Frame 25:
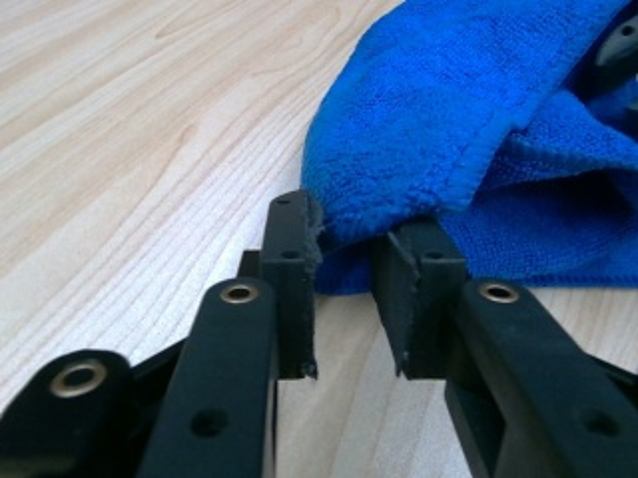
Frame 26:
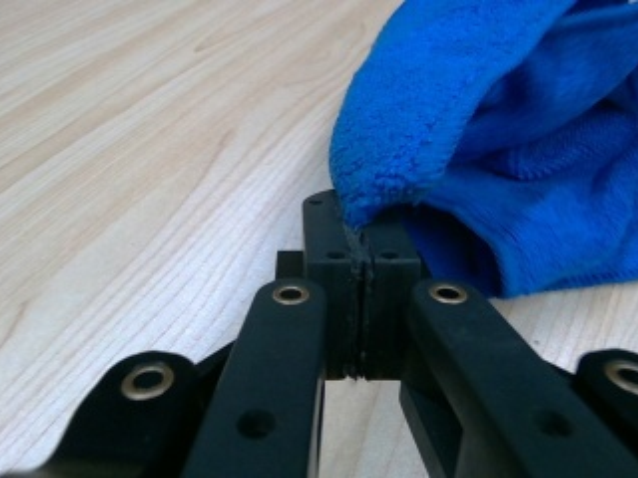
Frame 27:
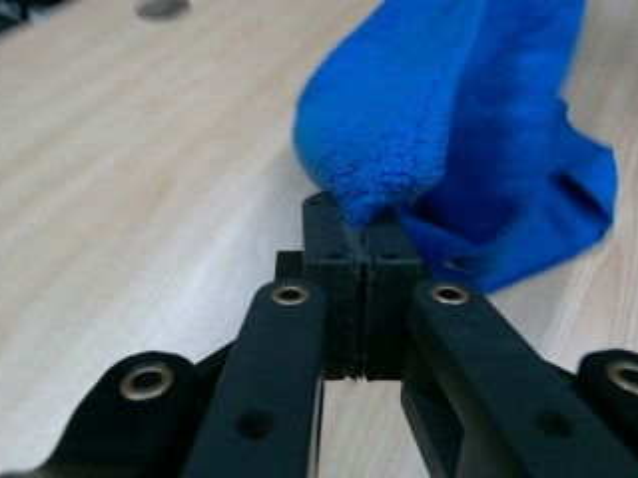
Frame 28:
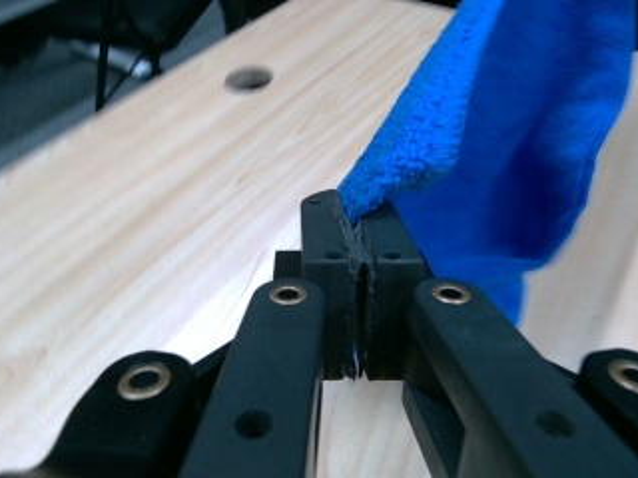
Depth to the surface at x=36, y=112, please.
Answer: around 161.1 centimetres
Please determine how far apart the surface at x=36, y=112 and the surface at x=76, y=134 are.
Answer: around 152.8 centimetres
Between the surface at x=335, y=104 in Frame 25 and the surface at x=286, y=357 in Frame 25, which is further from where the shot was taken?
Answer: the surface at x=335, y=104 in Frame 25
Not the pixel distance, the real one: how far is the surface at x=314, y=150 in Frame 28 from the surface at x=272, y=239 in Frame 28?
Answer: around 10.2 centimetres
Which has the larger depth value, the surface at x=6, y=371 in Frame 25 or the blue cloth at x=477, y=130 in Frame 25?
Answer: the surface at x=6, y=371 in Frame 25
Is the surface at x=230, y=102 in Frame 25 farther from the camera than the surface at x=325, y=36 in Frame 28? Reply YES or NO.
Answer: NO
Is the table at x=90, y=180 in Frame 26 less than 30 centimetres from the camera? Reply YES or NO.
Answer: YES
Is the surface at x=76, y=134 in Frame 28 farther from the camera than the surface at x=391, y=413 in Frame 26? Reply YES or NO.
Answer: YES
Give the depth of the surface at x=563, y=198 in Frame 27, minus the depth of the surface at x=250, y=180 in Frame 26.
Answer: 4.1 centimetres
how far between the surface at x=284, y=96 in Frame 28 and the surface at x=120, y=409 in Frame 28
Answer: around 40.0 centimetres
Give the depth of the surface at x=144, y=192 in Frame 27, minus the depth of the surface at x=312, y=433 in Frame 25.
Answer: 12.7 centimetres
